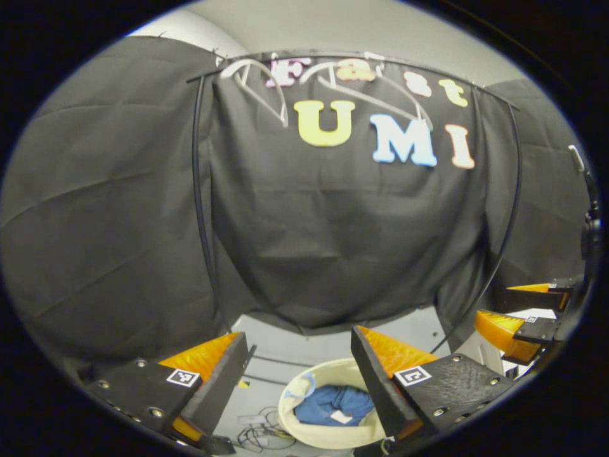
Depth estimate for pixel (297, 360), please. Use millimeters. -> 938 mm
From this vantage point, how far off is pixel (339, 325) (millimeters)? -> 1216 mm
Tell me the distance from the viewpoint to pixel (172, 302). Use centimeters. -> 85.9 cm
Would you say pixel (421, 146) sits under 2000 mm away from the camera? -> yep
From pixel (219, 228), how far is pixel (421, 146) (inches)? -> 50.3 in
